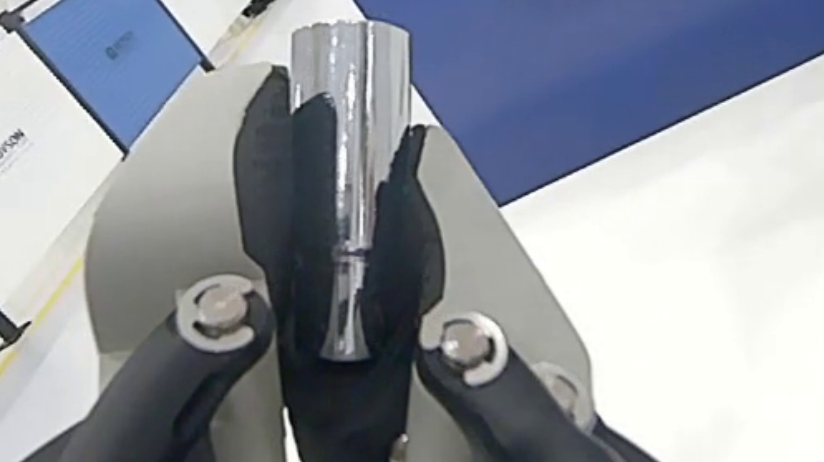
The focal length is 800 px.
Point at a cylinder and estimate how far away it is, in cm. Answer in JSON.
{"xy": [358, 65], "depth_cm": 12.1}
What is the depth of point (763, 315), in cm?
41.5
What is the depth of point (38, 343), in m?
3.206
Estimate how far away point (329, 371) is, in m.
0.111
